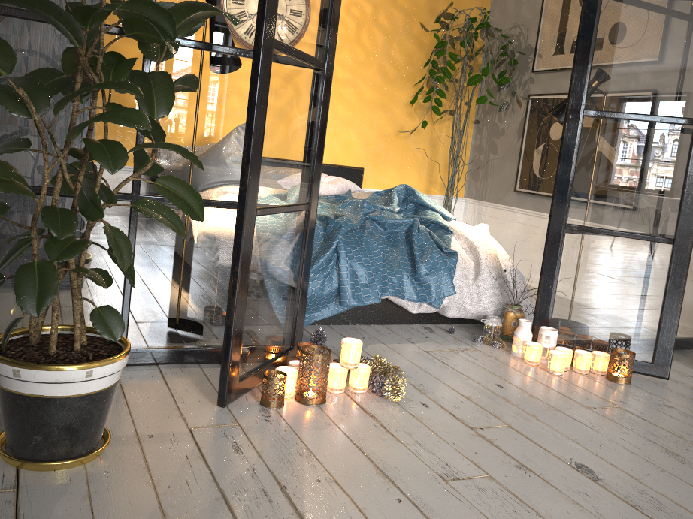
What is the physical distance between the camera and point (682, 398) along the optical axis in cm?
297

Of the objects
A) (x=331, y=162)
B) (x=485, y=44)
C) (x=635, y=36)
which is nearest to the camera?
(x=635, y=36)

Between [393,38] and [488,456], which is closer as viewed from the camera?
[488,456]

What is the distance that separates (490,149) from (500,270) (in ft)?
8.16

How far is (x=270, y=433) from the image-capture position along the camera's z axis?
210 centimetres

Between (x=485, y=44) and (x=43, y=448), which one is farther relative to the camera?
(x=485, y=44)

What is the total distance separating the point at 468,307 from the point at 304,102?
1.62 m

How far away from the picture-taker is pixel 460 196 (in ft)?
20.4

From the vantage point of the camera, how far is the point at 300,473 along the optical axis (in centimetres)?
187

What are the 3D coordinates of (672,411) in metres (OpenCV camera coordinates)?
(1.33, 0.62, 2.78)

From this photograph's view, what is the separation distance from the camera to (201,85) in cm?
243

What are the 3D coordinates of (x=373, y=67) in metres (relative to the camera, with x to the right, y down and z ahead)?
(0.23, -1.64, 5.58)

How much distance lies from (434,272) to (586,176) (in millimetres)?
883

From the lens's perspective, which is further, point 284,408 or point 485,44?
point 485,44

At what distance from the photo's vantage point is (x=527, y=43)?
5530 mm

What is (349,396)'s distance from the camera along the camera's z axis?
2.49m

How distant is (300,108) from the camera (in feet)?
7.90

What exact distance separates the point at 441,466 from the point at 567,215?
167 centimetres

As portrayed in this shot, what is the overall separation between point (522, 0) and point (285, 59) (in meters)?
4.08

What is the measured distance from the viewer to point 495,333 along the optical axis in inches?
137

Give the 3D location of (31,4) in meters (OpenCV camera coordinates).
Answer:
(-0.75, -0.61, 1.55)

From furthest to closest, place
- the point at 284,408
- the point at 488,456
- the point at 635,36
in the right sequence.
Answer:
the point at 635,36
the point at 284,408
the point at 488,456

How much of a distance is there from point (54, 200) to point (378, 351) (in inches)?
69.1
